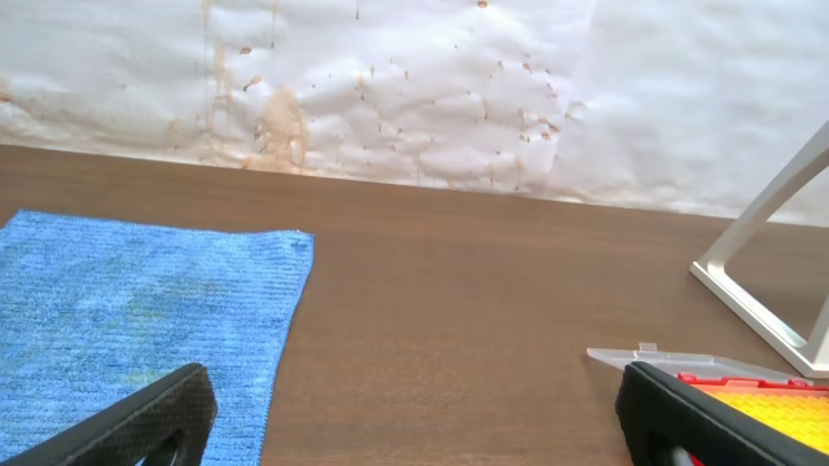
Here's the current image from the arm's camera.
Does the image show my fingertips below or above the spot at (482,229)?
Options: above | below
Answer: below
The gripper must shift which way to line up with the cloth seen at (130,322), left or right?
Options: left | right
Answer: left
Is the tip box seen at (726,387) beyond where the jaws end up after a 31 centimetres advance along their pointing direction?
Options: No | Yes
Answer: No
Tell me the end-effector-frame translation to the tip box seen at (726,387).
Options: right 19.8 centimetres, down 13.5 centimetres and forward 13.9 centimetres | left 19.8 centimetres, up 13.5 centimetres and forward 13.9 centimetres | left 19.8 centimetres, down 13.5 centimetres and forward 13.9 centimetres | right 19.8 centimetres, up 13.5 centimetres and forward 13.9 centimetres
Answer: right 19.8 centimetres, down 13.5 centimetres and forward 13.9 centimetres
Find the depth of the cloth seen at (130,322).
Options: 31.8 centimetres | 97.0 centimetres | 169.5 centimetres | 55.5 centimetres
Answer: 31.8 centimetres
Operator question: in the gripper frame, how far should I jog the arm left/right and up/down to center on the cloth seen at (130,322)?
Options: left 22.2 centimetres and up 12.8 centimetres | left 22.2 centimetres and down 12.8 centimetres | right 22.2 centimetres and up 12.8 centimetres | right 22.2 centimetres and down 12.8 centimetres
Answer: left 22.2 centimetres and down 12.8 centimetres
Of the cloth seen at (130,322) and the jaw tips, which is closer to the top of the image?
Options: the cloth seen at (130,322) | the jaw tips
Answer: the cloth seen at (130,322)
